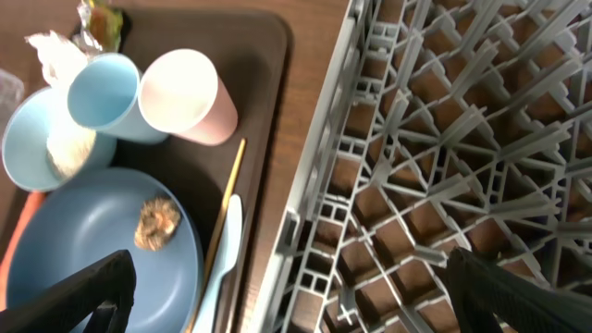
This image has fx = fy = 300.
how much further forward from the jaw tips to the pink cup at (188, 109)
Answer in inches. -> 9.3in.
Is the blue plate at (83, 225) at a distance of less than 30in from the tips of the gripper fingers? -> Yes.
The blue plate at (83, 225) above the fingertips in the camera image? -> Yes.
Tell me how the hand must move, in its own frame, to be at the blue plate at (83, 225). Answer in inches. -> 9.2in to the left / 5.0in down / 7.8in forward.
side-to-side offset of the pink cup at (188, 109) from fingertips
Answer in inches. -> 4.4in to the left.
